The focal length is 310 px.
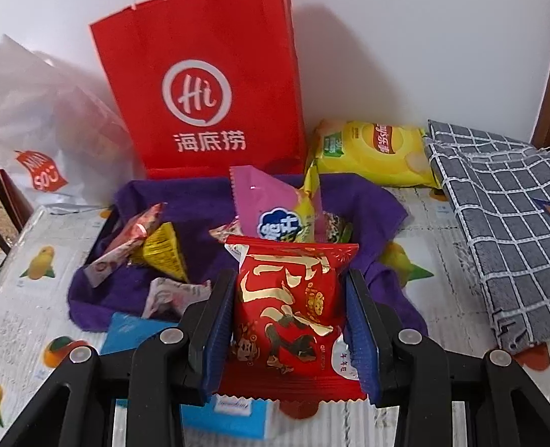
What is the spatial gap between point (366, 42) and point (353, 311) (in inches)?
15.97

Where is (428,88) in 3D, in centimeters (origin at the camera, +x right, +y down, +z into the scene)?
(23.6, -20.6, 40.5)

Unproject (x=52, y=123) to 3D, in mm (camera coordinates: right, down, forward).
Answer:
(-298, -124, 319)

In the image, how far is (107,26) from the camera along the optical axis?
0.26 m

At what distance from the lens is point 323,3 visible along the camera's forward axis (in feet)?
1.10

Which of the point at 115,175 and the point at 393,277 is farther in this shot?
the point at 115,175

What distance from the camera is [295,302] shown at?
0.342ft

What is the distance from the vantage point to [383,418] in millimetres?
217

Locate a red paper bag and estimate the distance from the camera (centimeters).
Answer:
(209, 81), 30.9 centimeters

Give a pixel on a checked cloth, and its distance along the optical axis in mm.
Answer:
[532, 224], 296 mm

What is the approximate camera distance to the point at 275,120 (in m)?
0.34

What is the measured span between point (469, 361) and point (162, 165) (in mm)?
419

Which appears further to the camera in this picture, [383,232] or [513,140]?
[513,140]

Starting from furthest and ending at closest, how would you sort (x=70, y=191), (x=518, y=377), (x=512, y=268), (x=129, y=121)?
(x=70, y=191)
(x=129, y=121)
(x=512, y=268)
(x=518, y=377)

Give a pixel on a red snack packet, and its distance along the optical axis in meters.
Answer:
(290, 310), 0.101 meters

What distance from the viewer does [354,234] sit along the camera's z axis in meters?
0.33

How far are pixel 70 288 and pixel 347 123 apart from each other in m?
0.43

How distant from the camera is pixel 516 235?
0.29 m

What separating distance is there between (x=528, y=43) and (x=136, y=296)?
26.67 inches

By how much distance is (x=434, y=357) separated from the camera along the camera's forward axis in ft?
0.22

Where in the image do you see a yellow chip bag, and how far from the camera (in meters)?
(371,152), 0.391 meters
